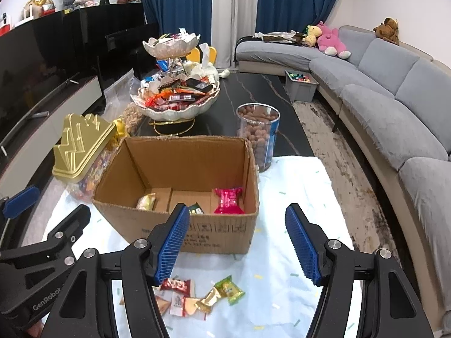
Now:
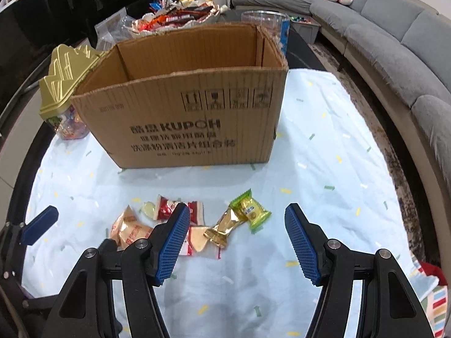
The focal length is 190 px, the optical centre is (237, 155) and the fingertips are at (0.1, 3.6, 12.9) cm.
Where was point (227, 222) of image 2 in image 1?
[212, 297]
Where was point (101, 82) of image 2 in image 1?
[113, 181]
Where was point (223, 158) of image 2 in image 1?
[212, 251]
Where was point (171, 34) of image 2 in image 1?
[172, 141]
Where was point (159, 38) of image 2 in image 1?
[162, 143]
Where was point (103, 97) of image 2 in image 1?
[121, 211]
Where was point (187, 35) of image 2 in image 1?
[185, 144]
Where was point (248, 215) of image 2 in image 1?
[228, 293]
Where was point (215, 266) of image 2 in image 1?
[201, 325]
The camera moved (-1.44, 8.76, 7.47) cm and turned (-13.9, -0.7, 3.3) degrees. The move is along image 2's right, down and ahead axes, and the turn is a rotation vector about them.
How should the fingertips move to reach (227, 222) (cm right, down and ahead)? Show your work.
Match in image 1: (212, 297)
Lens distortion: too large to triangulate
Depth ~ 21.2 cm
Right of the camera ~ -1.1 cm
Down from the camera ~ 7.9 cm
Offset = (right, down, depth) - fingertips = (-1.1, 7.9, 21.2) - (0.1, 3.6, 12.9) = (-1.2, 4.3, 8.3) cm
Between the fingers? no
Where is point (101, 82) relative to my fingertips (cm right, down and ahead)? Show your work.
Match in image 1: (113, 181)
Lens distortion: too large to triangulate
Depth ~ 20.1 cm
Right of the camera ~ -19.0 cm
Down from the camera ~ -10.2 cm
Offset = (right, down, depth) - fingertips = (-19.0, -10.2, 20.1) - (0.1, 3.6, 12.9) = (-19.1, -13.8, 7.2) cm
Between the fingers? no
